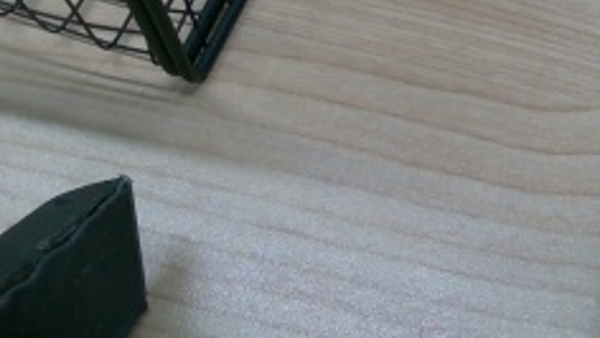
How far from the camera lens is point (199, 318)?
3.85 inches

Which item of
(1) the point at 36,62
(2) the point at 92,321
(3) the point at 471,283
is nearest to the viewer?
(2) the point at 92,321

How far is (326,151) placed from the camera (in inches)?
4.30

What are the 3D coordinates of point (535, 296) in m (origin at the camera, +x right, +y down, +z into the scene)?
(0.041, 0.022, 0.093)

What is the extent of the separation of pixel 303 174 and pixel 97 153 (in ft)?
0.135

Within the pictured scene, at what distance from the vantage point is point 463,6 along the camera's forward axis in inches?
4.79

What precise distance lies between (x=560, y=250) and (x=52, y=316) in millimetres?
81

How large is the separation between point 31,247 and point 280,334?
4.4 cm

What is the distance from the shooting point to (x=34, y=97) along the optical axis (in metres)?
0.122

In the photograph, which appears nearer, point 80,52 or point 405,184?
point 405,184

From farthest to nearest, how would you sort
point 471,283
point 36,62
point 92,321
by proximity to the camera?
point 36,62 > point 471,283 > point 92,321

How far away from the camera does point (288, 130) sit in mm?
112

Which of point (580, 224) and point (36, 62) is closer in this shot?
point (580, 224)

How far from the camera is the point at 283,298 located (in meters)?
0.098

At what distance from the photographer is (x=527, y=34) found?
4.59 inches

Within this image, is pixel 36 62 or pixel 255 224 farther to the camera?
pixel 36 62

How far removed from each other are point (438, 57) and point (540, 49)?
2.2 centimetres

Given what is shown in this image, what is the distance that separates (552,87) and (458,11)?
0.090 feet

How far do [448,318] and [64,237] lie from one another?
0.061 meters

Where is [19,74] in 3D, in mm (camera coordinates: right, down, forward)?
(-60, -20, 125)

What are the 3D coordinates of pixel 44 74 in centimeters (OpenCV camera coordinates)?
(-5.4, -2.0, 12.4)

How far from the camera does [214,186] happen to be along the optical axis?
10.8 cm

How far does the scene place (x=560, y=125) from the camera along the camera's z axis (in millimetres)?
106
